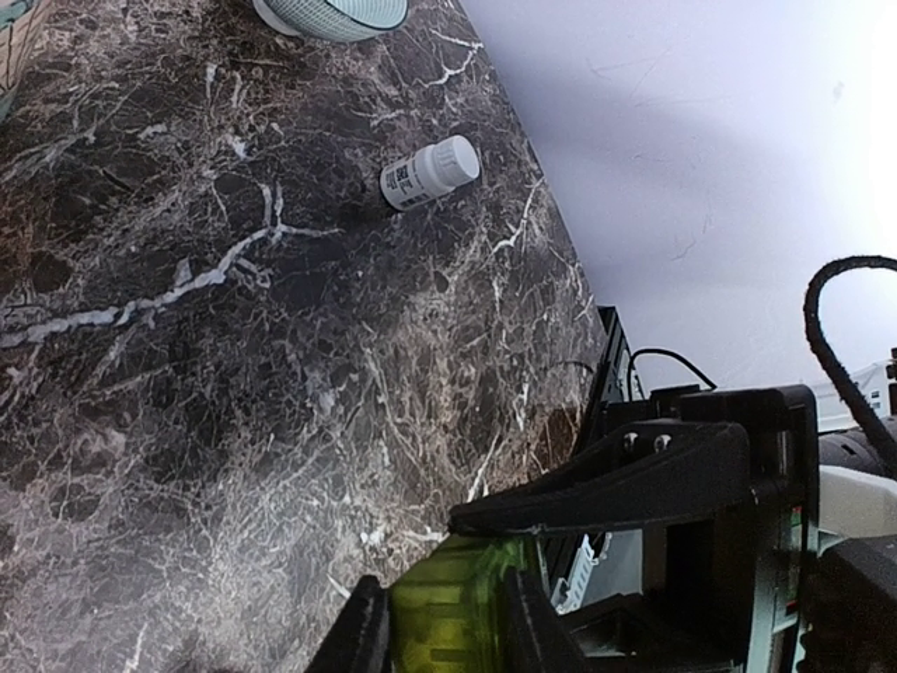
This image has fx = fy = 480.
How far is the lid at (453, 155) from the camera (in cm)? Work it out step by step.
True size ≈ 2.8 cm
Opposite edges: (447, 140), (465, 183)
Size in the image = √((465 − 447)² + (183 − 140)²) = 47 px
Depth = focal length × true size ÷ size in the image = 480 × 2.8 ÷ 47 = 28.6 cm
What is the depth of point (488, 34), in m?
0.514
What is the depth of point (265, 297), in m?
0.218
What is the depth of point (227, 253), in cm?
20.5
